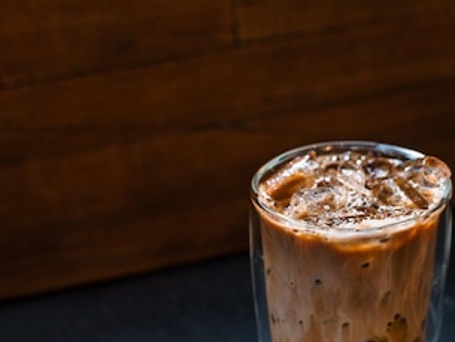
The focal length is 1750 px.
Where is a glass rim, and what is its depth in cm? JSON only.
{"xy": [343, 230], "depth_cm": 71.2}
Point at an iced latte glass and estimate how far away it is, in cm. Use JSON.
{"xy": [349, 300], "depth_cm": 73.0}
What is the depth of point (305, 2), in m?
0.89
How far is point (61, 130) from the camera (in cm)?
89.2
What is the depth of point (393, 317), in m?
0.74
